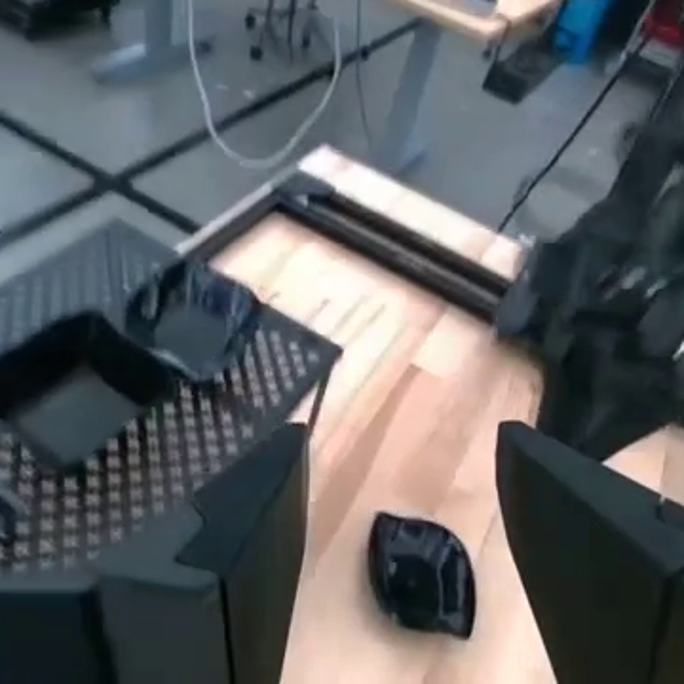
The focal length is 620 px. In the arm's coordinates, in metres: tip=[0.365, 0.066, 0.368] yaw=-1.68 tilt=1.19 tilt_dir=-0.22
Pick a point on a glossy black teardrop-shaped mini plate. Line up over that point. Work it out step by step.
Glossy black teardrop-shaped mini plate: pixel (418, 567)
Spot straight below the gripper: below the picture
Gap right in the picture ≈ 0.123 m
Gap up in the picture ≈ 0.159 m
Picture right, in the arm's axes = (cos(yaw), sin(yaw)) = (cos(-1.68), sin(-1.68)) = (-0.109, -0.994)
Picture up, in the arm's axes = (-sin(yaw), cos(yaw)) = (0.994, -0.109)
Move = gap right * picture right + gap up * picture up = 0.123 * (-0.109, -0.994) + 0.159 * (0.994, -0.109) = (0.145, -0.140) m
Goal = tip + move = (0.365, 0.066) + (0.145, -0.140) = (0.510, -0.074) m
Distance to move = sqrt(0.145^2 + (-0.140)^2) = 0.202 m
Lined up before the move (within 0.02 m)? 0.202 >= 0.02, so no
